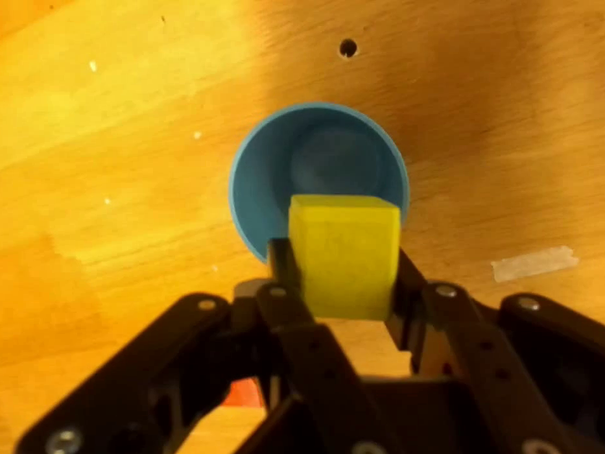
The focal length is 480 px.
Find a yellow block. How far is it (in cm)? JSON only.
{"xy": [345, 227], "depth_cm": 14.1}
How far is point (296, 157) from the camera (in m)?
0.317
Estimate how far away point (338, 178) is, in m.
0.312
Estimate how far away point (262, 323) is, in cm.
11.6
